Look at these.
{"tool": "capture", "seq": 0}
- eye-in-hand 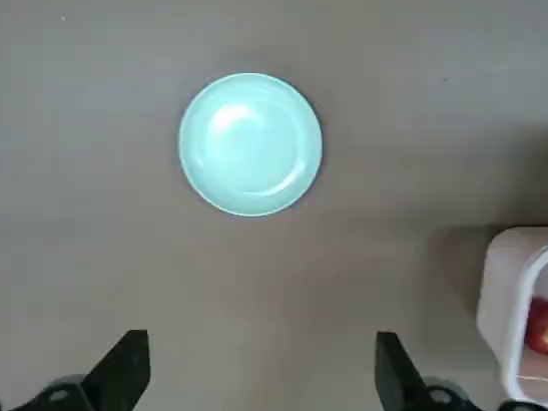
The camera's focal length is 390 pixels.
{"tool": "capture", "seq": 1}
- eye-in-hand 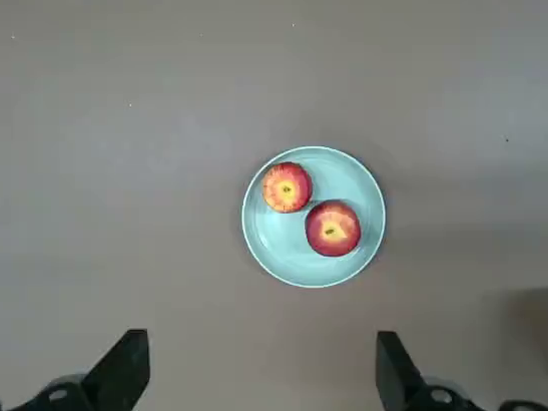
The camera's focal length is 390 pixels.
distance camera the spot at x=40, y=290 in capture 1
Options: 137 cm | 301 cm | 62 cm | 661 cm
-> 62 cm
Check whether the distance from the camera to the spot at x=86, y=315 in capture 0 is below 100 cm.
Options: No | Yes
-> Yes
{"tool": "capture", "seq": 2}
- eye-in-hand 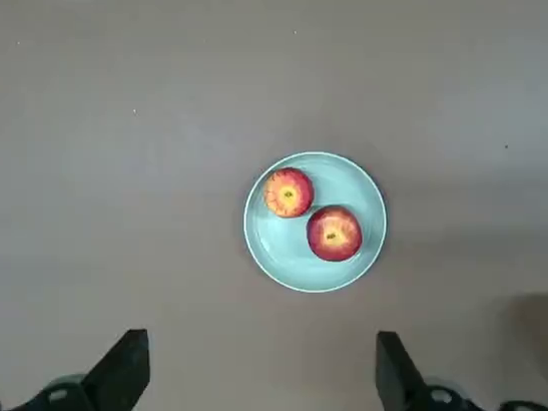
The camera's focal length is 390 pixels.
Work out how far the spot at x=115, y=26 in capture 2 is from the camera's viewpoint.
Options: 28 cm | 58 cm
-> 58 cm
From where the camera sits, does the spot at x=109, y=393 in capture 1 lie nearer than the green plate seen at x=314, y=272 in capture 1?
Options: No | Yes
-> Yes
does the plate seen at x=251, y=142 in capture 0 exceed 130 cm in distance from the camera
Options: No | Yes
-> No
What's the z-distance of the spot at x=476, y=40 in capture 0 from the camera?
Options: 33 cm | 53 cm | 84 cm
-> 53 cm
